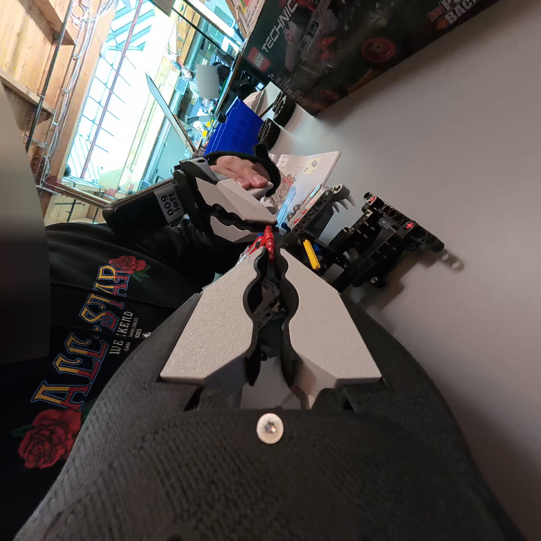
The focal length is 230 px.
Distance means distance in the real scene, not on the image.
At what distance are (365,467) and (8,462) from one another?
0.958 ft

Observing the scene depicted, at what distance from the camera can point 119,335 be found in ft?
0.876

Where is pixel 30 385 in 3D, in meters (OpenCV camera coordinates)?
(-0.223, 0.107, 0.211)

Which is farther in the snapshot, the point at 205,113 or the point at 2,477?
the point at 205,113

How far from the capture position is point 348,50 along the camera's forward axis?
0.826 feet

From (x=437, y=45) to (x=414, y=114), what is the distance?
6.8cm

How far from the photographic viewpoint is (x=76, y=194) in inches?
175.61

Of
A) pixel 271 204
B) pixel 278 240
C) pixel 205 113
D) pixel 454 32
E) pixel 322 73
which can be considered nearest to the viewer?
pixel 278 240

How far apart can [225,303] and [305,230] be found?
0.104 m

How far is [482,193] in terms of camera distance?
0.136 m

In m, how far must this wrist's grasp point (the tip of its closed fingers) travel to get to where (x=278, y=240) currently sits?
0.022

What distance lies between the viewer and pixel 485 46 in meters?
0.166

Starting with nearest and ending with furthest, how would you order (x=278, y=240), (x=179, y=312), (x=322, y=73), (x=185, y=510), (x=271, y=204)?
(x=185, y=510) < (x=179, y=312) < (x=278, y=240) < (x=322, y=73) < (x=271, y=204)

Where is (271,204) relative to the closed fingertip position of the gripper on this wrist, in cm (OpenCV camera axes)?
(0.2, -10.4, 25.4)

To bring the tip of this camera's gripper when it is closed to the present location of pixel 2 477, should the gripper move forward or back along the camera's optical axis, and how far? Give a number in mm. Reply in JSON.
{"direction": "forward", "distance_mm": 24}

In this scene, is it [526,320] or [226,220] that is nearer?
[526,320]

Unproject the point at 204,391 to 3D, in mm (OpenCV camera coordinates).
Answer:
(-18, 32, 61)

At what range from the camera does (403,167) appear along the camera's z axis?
19.2 cm

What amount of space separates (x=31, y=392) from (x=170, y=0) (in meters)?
4.032

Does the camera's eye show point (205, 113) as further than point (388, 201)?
Yes

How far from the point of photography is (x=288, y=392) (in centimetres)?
21.9

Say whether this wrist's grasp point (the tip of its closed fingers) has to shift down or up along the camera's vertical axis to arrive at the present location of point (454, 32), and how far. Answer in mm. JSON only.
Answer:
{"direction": "up", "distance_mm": 188}

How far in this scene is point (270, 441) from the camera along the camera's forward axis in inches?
1.96

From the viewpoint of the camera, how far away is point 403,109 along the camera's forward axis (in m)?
0.215

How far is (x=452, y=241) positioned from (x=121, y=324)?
33.6 centimetres

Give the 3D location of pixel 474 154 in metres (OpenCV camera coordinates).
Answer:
(0.132, -0.075, 0.147)

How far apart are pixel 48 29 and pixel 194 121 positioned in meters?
2.456
